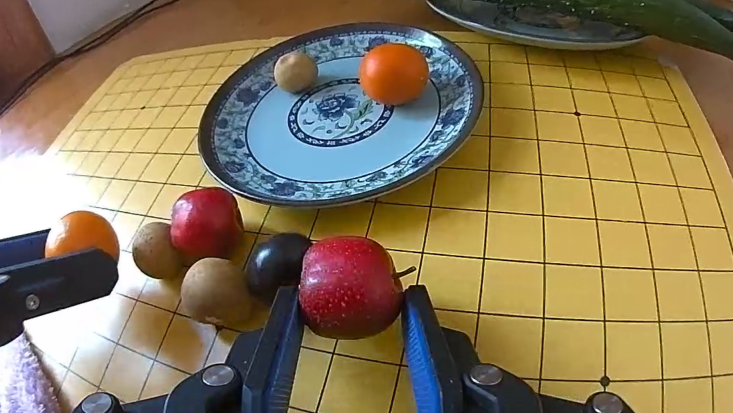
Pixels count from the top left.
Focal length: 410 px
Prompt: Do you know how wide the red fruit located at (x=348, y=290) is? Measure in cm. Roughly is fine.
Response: About 3 centimeters

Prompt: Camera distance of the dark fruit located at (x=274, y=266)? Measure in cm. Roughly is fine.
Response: About 14 centimeters

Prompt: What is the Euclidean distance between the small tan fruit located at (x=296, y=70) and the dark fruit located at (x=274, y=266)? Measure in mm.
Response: About 125 millimeters

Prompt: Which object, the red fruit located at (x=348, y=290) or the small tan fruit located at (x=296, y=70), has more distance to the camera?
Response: The small tan fruit

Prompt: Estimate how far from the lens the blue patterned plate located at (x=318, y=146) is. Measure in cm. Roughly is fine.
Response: About 20 centimeters

